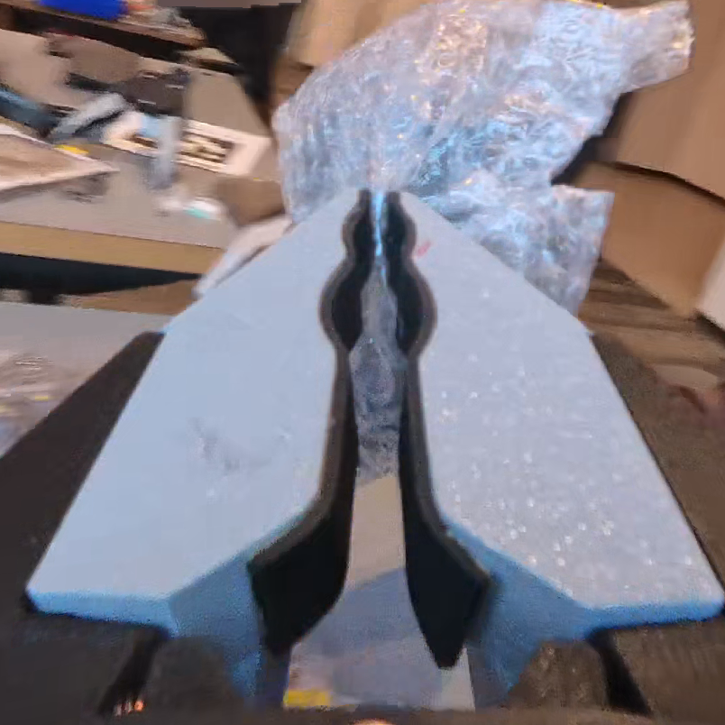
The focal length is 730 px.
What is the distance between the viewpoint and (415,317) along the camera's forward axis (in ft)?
0.345

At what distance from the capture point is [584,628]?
66 millimetres

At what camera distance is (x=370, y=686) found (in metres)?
0.431

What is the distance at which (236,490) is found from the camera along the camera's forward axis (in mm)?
77

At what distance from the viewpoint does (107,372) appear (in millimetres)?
91

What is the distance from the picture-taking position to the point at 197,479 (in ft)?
0.257

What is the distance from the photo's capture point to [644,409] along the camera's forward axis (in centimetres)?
8.4

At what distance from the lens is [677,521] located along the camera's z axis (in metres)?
0.073
